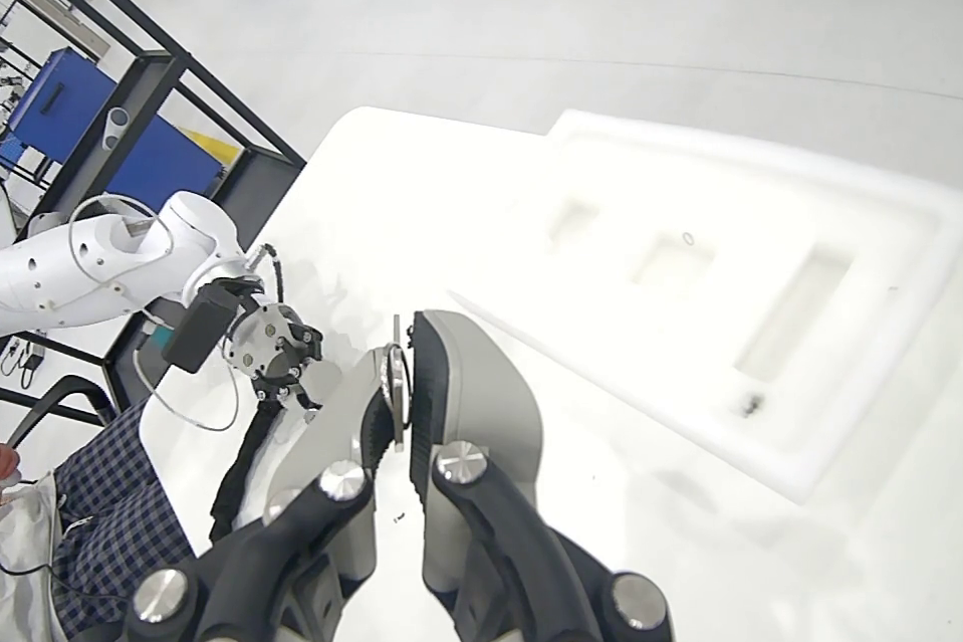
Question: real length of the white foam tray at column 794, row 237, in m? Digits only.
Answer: 0.303

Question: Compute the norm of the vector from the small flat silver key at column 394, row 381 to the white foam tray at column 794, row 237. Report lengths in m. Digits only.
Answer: 0.332

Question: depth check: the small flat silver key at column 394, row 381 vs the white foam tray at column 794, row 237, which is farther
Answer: white foam tray

